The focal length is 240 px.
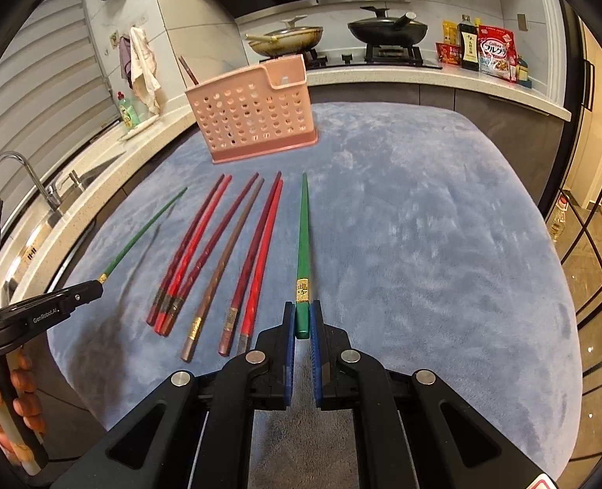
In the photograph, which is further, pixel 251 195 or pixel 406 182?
pixel 251 195

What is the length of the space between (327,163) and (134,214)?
0.329 m

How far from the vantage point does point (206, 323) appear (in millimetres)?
185

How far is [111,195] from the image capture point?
40.8 cm

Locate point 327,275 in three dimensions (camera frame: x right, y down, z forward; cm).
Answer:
(2.2, 2.6, 19.7)

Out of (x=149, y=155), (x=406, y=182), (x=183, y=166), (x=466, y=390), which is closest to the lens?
(x=466, y=390)

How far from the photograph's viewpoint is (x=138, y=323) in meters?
0.195

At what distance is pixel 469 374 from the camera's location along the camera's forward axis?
11.8 cm

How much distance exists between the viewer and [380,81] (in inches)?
22.92

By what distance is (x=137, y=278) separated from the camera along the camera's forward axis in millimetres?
239

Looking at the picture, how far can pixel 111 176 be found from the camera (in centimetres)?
40.1

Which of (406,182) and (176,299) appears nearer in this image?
(176,299)

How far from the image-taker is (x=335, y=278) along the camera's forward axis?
19.3 cm

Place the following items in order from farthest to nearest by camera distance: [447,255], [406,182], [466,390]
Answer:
1. [406,182]
2. [447,255]
3. [466,390]

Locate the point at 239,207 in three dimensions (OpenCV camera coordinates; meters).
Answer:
(-0.074, -0.045, 0.283)

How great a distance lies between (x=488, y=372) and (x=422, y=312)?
7.2 centimetres

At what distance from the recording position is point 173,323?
189 mm

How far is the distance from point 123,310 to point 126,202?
28.5 cm

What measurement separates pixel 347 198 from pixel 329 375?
21.0 centimetres

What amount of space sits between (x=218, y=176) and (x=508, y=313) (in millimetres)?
398

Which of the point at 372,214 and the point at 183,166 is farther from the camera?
the point at 183,166

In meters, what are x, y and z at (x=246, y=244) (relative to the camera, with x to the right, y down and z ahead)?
(-0.054, 0.000, 0.238)

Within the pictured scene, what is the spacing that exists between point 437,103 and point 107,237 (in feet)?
3.009
